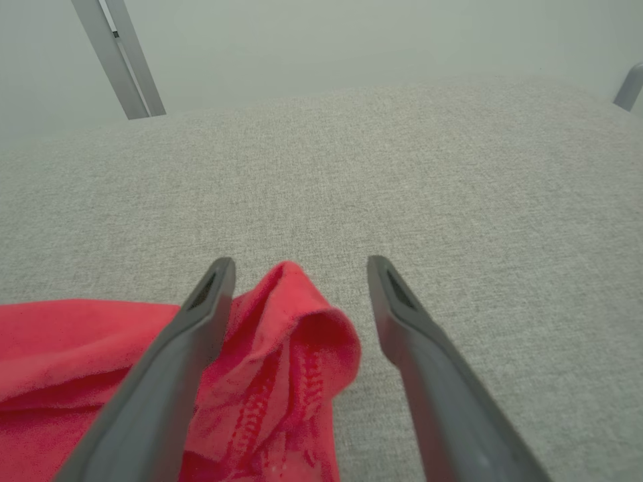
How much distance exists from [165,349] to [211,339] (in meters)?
0.014

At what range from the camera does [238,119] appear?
302 mm

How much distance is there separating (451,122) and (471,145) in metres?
0.038

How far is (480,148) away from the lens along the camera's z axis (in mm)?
241

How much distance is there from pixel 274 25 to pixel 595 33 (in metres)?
0.583

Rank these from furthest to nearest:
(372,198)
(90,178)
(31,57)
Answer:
1. (31,57)
2. (90,178)
3. (372,198)

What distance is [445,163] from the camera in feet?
0.753

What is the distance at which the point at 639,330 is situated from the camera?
0.146 meters

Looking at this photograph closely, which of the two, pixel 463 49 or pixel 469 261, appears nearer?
pixel 469 261

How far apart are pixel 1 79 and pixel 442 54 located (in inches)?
31.65

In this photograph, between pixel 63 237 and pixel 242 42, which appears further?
pixel 242 42

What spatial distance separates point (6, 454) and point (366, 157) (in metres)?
0.240

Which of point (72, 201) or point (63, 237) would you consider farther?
point (72, 201)

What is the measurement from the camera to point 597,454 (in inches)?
4.56

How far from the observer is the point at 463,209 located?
197 millimetres

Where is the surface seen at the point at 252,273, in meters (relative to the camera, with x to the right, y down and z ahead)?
(-0.035, 0.016, 0.165)

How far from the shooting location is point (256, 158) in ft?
0.790

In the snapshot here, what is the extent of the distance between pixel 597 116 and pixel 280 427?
1.105 ft

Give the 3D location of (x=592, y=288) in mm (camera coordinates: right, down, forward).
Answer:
(123, 21, 160)

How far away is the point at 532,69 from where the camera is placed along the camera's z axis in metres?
0.654

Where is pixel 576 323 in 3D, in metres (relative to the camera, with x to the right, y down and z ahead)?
(0.107, 0.035, 0.148)

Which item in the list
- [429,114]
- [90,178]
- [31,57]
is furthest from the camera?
[31,57]

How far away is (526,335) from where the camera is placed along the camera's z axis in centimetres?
14.4
